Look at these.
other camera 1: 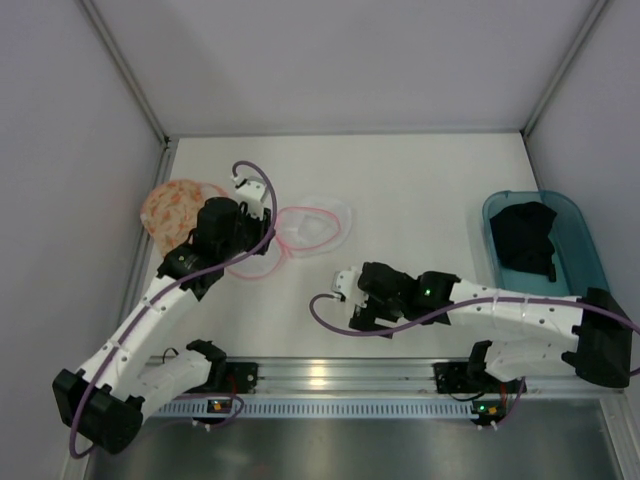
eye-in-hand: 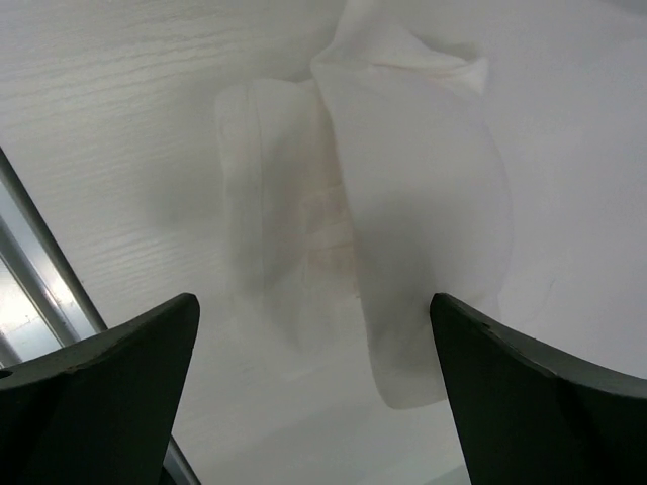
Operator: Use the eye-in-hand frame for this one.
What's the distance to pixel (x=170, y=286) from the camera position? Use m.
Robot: 0.213 meters
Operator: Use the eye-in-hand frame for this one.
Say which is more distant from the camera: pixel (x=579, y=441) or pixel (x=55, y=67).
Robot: pixel (x=55, y=67)
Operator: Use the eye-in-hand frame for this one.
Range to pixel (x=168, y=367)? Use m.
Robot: 0.119 meters
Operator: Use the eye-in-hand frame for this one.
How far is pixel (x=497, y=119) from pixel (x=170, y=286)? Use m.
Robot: 0.208 meters
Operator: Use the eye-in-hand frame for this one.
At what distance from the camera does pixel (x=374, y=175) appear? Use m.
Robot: 0.216 meters
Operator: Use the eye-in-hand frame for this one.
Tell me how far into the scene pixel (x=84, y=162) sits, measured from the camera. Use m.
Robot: 0.181 meters
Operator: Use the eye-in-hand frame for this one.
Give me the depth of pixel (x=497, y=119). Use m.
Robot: 0.229 meters
